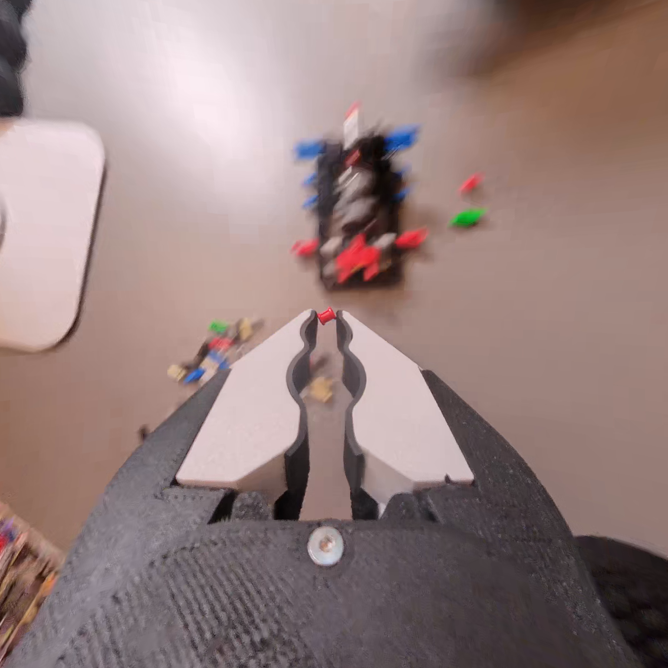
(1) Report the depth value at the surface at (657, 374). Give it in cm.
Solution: 19 centimeters.
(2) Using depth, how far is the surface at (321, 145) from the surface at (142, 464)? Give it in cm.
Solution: 18 centimeters.
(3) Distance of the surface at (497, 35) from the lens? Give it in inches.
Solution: 8 inches.
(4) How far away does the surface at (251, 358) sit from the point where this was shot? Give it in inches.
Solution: 4 inches.
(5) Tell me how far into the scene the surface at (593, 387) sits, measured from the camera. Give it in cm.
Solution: 19 centimeters.
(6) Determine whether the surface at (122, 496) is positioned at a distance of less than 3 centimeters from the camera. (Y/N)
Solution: N.
